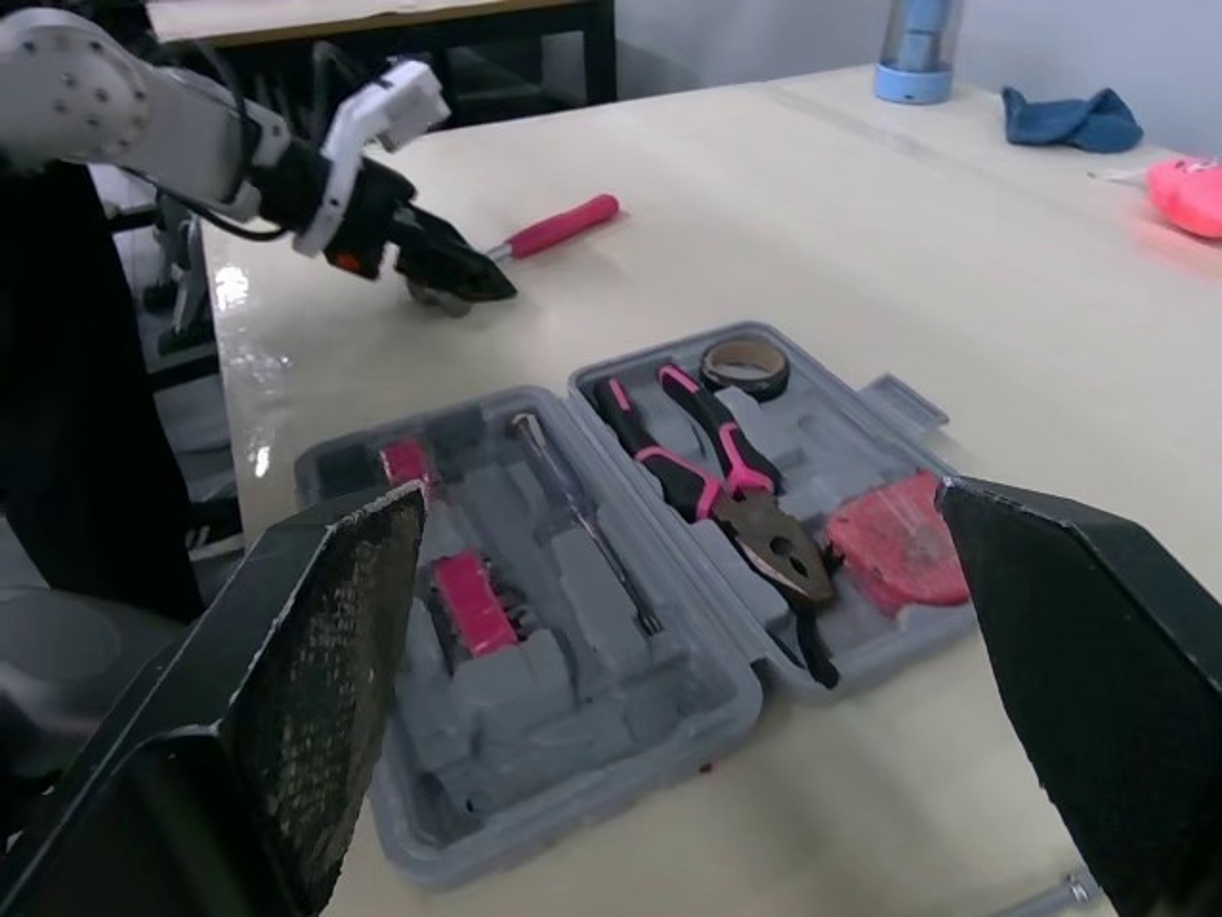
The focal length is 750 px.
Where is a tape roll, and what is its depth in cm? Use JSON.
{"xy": [745, 363], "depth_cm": 37.4}
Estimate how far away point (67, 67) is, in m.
0.316
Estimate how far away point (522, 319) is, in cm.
44.2
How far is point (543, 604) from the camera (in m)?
0.271
